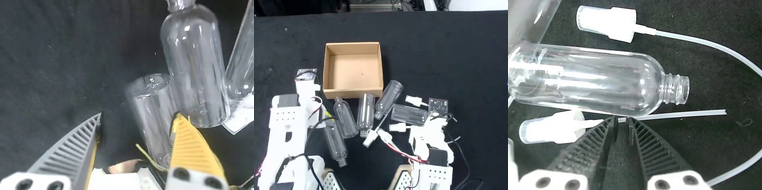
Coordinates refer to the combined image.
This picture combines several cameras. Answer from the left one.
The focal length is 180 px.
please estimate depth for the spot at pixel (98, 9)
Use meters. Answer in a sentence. From the viewpoint of this photo, the spot at pixel (98, 9) is 0.154 meters away.
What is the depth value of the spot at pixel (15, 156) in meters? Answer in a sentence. From where the picture was taken, the spot at pixel (15, 156) is about 0.211 meters away.
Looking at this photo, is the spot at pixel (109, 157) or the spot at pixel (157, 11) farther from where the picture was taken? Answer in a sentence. From the camera's viewpoint, the farther of the spot at pixel (109, 157) and the spot at pixel (157, 11) is the spot at pixel (109, 157).
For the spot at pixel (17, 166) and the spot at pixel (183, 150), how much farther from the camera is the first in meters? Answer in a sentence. The camera's distance to the spot at pixel (17, 166) is greater than its distance to the spot at pixel (183, 150) by 0.121 meters.
